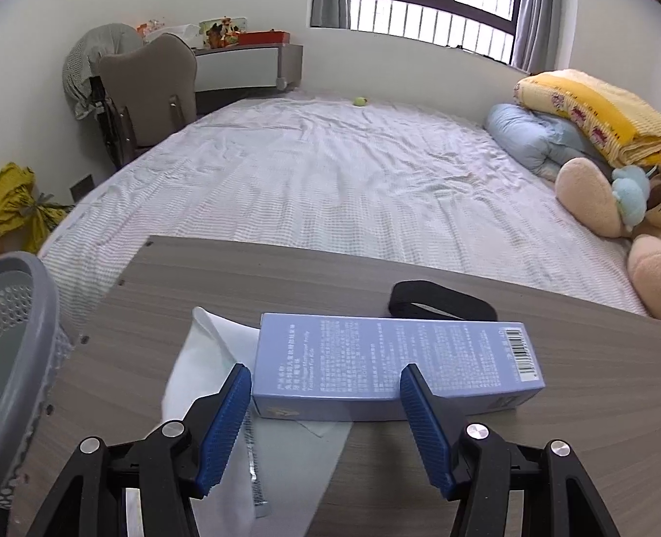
the camera and pixel 249,313 more than 4.1 inches apart? Yes or no?
Yes.
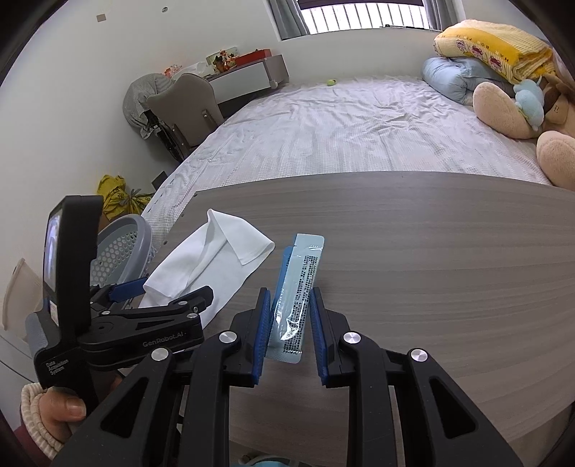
the camera and pixel 113,175 more than 90 inches apart? Yes or no?
No.
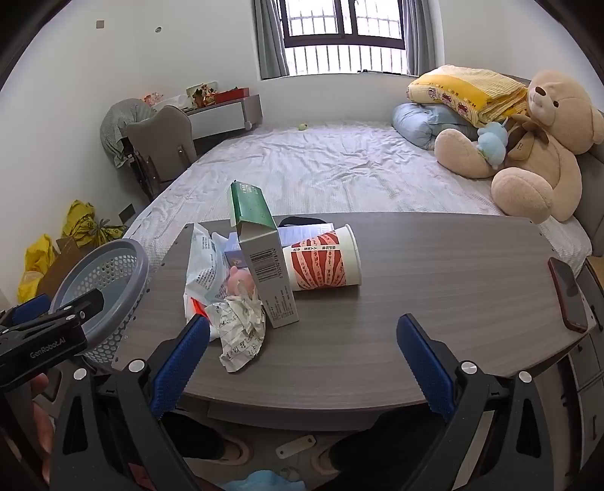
the camera and pixel 291,282 more than 13 inches apart? Yes or no?
No.
